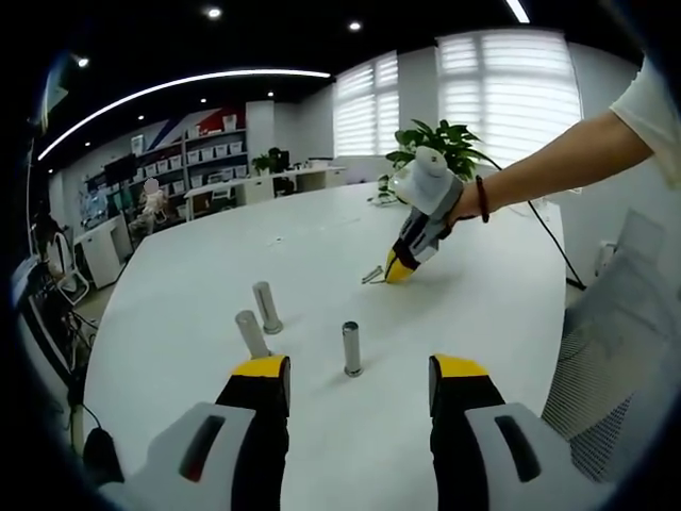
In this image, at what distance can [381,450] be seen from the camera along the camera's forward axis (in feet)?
0.42

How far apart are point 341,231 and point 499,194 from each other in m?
0.41

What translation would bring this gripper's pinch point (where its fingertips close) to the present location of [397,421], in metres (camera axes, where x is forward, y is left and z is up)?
(0.039, -0.032, -0.079)

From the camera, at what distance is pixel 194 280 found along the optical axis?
0.36 m

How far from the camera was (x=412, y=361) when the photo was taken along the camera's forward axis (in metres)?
0.21

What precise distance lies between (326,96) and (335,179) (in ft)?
7.84

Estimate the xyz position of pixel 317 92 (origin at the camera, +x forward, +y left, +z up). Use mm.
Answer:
(4049, 877, 3835)

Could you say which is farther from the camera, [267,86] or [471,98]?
[267,86]

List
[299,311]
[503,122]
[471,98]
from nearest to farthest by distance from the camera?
[299,311], [503,122], [471,98]

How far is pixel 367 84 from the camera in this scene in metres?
2.99

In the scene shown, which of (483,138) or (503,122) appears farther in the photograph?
(483,138)

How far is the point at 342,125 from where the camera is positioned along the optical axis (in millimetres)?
3815

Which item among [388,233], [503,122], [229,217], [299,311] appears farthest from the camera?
[503,122]

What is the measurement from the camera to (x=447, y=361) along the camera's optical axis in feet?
0.31

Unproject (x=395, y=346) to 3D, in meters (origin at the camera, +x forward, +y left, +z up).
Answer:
(0.236, -0.044, -0.097)

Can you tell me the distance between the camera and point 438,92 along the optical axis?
6.911 feet

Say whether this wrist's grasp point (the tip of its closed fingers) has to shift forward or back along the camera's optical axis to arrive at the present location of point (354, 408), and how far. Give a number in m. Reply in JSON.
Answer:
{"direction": "forward", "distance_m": 0.053}

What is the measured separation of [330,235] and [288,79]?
5.43 m

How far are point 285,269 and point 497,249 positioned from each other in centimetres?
47.5

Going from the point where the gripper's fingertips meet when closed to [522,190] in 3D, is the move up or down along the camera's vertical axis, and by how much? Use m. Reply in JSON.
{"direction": "up", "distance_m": 0.146}

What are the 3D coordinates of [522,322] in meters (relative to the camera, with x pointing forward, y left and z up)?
(0.244, -0.235, -0.087)

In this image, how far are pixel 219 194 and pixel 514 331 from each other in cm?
487.9

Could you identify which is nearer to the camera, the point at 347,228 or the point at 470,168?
the point at 347,228

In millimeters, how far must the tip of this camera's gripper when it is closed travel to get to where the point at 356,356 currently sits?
84

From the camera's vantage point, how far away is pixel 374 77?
2.83 meters

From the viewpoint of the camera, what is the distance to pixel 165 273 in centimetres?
39.1

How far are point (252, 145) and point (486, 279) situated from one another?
5.54 metres
